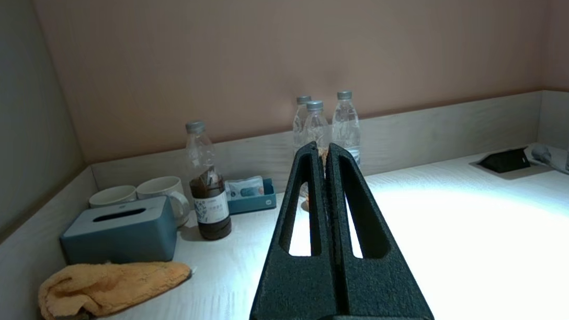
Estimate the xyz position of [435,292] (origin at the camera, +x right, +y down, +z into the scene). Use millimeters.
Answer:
(207, 181, 452)

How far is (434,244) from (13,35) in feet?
2.490

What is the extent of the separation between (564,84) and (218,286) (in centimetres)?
99.9

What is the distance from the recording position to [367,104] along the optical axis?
0.835 m

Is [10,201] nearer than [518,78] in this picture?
Yes

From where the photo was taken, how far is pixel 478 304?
42.3cm

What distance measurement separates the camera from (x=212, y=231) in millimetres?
650

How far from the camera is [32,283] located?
1.521 ft

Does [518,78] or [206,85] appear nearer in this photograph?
[206,85]

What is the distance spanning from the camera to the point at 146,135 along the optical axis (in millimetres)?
741

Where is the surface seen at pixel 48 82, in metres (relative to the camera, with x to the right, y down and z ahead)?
(-0.433, -0.142, 0.632)

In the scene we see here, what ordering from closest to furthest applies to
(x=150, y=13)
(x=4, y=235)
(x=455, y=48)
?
1. (x=4, y=235)
2. (x=150, y=13)
3. (x=455, y=48)

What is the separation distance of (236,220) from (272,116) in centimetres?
25.3

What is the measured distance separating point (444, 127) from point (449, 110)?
0.045 meters

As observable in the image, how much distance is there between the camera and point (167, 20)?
682 millimetres

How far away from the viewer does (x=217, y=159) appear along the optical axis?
773mm

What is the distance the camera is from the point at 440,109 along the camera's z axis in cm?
85.7

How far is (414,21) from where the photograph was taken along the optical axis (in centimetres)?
79.7

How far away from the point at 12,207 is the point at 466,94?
987 millimetres

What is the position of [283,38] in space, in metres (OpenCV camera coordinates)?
(-0.002, -0.263, 0.744)

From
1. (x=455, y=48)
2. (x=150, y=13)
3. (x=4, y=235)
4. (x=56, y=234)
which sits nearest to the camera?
(x=4, y=235)

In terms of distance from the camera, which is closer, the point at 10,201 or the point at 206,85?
the point at 10,201

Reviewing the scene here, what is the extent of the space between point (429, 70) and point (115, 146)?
760 millimetres
